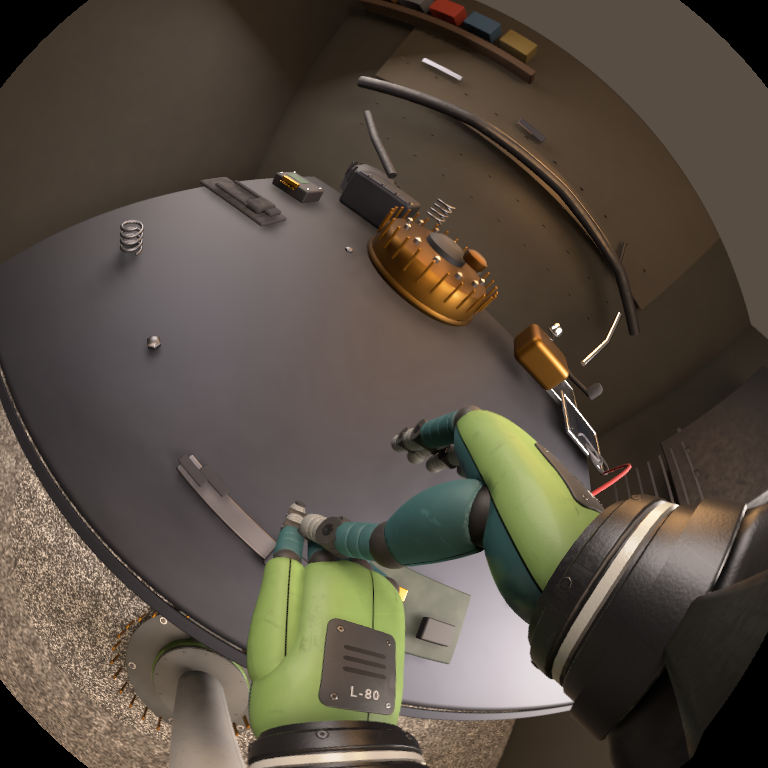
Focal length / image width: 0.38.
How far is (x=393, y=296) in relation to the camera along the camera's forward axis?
86.9 cm

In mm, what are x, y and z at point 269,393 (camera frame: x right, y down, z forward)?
(-193, 16, 468)

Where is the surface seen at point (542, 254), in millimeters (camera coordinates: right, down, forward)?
(1027, -839, 1573)

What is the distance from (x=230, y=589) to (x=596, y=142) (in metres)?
2.279

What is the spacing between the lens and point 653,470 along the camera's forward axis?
1411mm

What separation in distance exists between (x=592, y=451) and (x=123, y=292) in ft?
5.409

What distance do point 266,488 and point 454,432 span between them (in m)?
0.347

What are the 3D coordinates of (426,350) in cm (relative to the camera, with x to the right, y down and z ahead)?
(11.8, -9.3, 80.3)

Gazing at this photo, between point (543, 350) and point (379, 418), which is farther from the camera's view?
point (543, 350)

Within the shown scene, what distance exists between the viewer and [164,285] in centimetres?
44.1

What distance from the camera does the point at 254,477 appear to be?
0.379 meters

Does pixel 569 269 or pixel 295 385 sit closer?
pixel 295 385

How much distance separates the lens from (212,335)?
45.7 cm

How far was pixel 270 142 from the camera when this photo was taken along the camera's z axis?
1662mm

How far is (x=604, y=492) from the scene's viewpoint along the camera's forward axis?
1720mm

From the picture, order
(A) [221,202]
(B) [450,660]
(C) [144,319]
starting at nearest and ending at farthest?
(B) [450,660]
(C) [144,319]
(A) [221,202]

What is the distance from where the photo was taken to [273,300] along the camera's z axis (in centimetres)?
58.6

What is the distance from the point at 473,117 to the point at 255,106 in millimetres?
1460

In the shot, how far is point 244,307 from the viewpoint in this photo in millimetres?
531

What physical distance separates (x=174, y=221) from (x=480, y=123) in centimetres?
147.3

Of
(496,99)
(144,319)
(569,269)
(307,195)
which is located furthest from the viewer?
(569,269)

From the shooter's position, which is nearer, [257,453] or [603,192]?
[257,453]

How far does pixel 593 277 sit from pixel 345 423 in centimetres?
191.9
